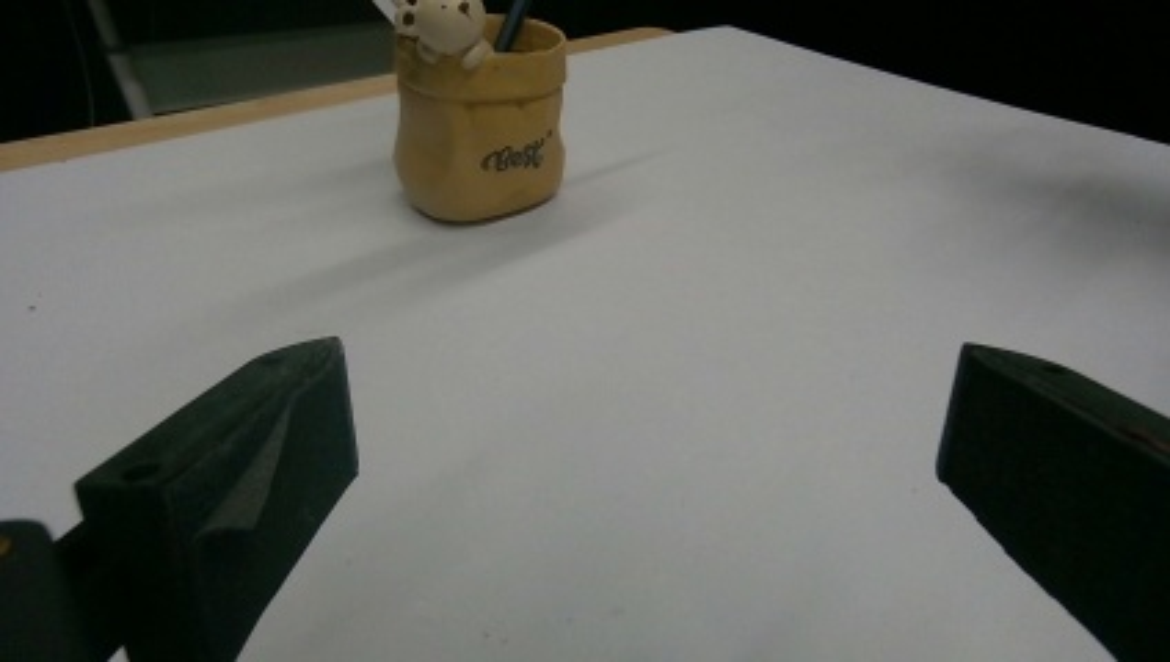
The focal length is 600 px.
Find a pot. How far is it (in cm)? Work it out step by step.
Pixel: (478, 122)
Edges: (398, 111), (561, 111)
Apparent size = 561 - 398 = 163 px
True size ~ 7.4 cm
Distance = focal length * true size / apparent size = 600 * 7.4 / 163 = 27.2 cm
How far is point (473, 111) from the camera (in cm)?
25.6
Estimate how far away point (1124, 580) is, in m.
0.065
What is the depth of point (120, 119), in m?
1.378
